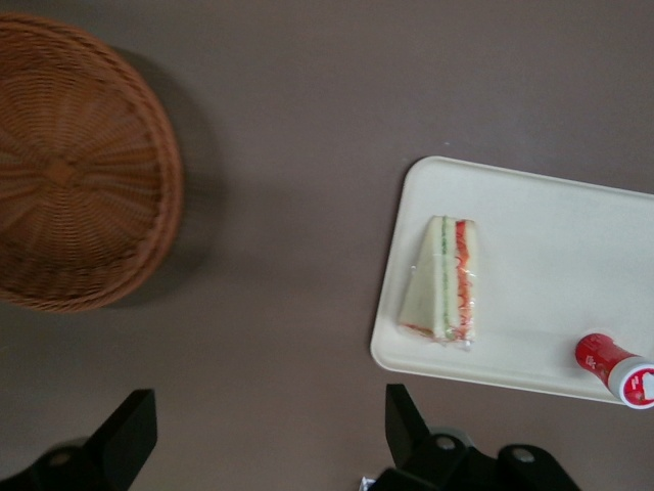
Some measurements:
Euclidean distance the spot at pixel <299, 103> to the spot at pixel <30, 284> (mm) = 362
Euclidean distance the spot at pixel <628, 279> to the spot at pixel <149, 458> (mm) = 660
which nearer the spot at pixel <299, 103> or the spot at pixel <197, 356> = spot at pixel <299, 103>
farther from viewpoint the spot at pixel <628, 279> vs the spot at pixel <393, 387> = spot at pixel <628, 279>
